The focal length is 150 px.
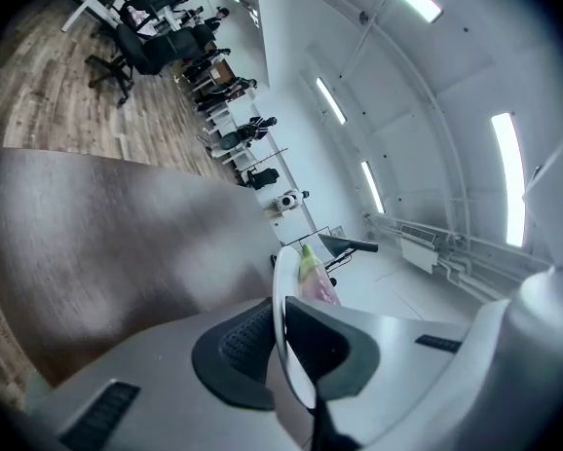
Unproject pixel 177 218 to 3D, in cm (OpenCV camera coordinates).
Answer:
(-18.9, -1.3, 23.6)

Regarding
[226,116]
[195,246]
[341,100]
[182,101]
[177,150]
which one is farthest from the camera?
[226,116]

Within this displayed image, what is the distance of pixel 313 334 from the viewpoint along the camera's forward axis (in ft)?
0.234

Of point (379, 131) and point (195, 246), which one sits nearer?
point (195, 246)

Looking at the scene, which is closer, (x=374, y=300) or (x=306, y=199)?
(x=374, y=300)

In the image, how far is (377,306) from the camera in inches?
91.06

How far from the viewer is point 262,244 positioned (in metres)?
0.690

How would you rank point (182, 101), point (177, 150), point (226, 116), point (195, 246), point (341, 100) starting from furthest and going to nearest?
point (226, 116) > point (341, 100) > point (182, 101) > point (177, 150) > point (195, 246)

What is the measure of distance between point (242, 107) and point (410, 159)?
15.074 ft

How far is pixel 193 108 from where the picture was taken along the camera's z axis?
2684 mm

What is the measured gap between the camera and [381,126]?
7.997 ft

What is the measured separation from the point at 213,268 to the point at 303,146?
447.1 centimetres

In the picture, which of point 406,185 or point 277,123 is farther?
point 277,123

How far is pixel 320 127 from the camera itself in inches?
151.55

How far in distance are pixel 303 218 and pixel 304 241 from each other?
69.4 centimetres

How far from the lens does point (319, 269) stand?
0.153m

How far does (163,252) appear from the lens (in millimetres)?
175

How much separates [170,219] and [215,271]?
0.432ft

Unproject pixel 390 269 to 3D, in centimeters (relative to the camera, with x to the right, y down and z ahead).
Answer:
(256.6, 103.5, 296.2)

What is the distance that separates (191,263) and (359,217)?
4.900 meters

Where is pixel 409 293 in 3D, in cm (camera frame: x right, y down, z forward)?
(243.9, 129.6, 214.2)

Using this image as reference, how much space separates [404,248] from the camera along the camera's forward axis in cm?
265.9

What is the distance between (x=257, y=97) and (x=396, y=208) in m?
4.999
